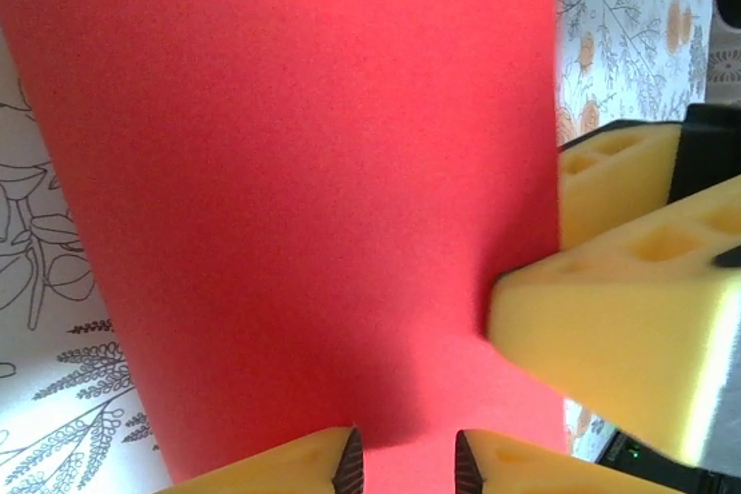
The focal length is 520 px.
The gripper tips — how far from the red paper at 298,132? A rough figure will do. 2 in
